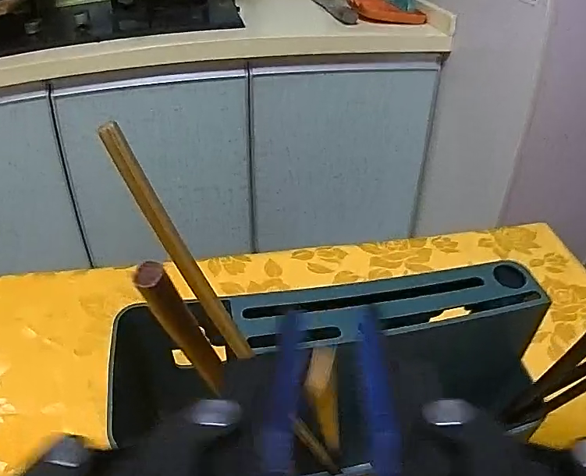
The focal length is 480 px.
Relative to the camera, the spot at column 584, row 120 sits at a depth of 69.1 cm.
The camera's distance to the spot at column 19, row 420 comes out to 32.1 cm.
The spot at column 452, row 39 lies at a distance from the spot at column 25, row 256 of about 99.0 cm.
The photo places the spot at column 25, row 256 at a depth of 93.3 cm.
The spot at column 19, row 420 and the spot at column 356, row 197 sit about 83.3 cm from each other.
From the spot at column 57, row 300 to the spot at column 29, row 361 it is 7.7 cm.
